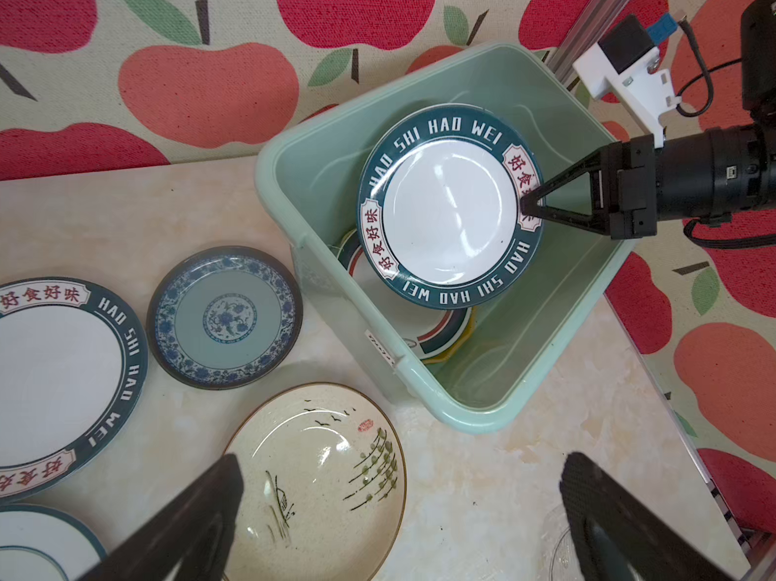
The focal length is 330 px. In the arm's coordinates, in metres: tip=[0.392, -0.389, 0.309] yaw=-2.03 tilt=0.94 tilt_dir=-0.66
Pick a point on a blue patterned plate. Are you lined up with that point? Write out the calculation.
Blue patterned plate: pixel (225, 317)
Where the gripper would land if it went straight down: (327, 456)
Gap right in the picture ≈ -0.124 m
Gap up in the picture ≈ 0.131 m
Picture right, in the arm's axes = (cos(yaw), sin(yaw)) = (cos(-2.03), sin(-2.03)) = (-0.443, -0.896)
Picture up, in the arm's axes = (-sin(yaw), cos(yaw)) = (0.896, -0.443)
Move = gap right · picture right + gap up · picture up = -0.124 · (-0.443, -0.896) + 0.131 · (0.896, -0.443) = (0.172, 0.053) m
New position = tip + move = (0.392, -0.389) + (0.172, 0.053) = (0.564, -0.336) m
Length of the move = √(0.172² + 0.053²) = 0.180 m
Lined up (within 0.02 m)? 0.180 ≥ 0.02, so no
